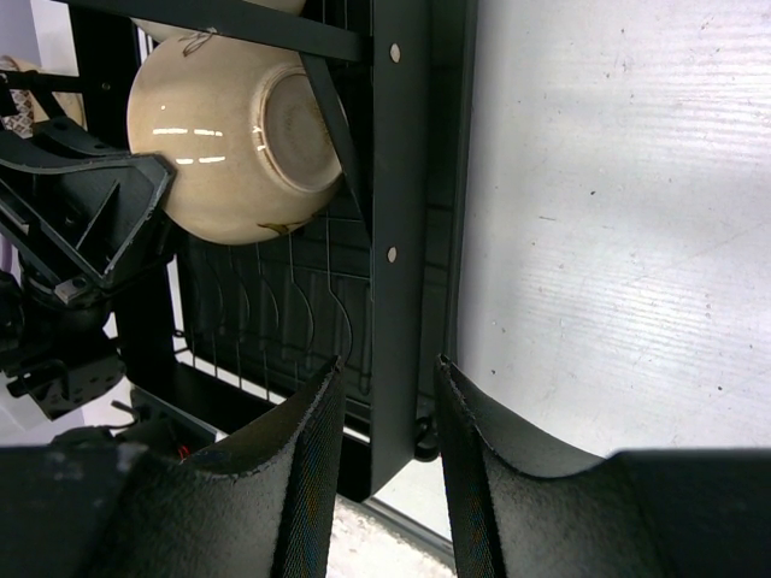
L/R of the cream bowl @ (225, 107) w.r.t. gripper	Left.
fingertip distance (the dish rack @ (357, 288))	0.205 m.
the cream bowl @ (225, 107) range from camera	0.216 m.
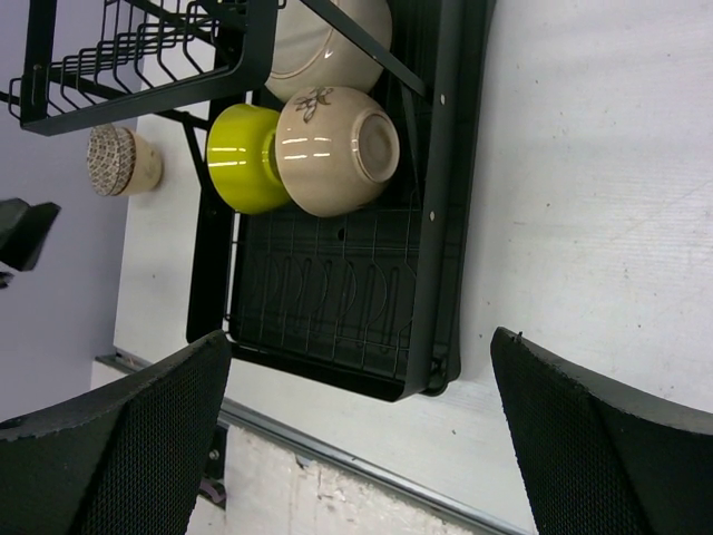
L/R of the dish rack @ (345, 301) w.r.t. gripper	Left.
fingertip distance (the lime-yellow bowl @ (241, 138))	0.312 m.
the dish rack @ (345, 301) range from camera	0.469 m.
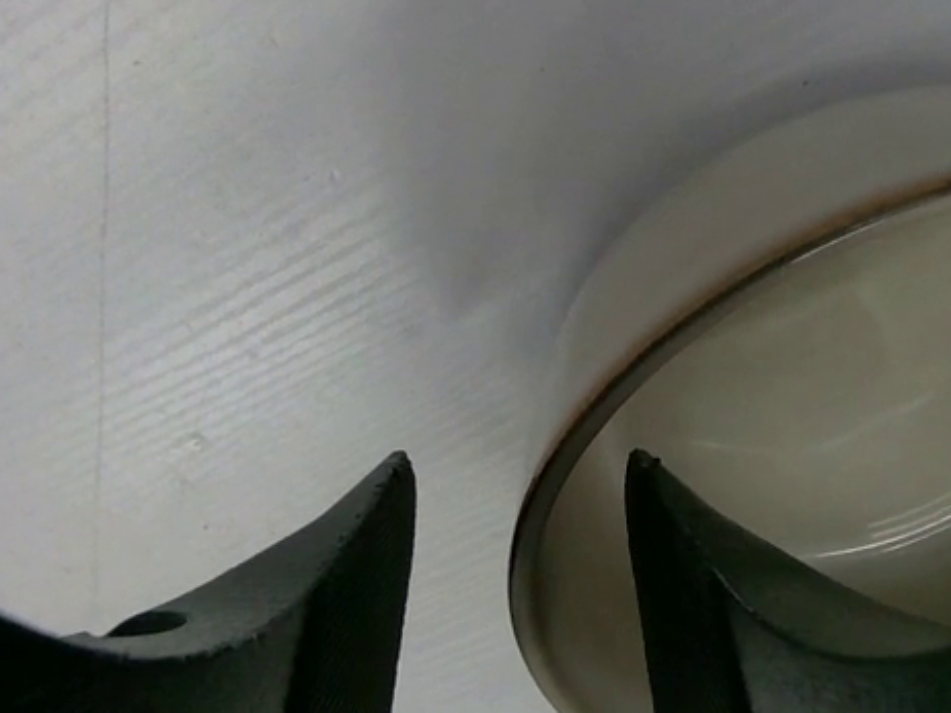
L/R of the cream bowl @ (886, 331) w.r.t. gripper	Right.
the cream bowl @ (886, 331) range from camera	0.162 m.
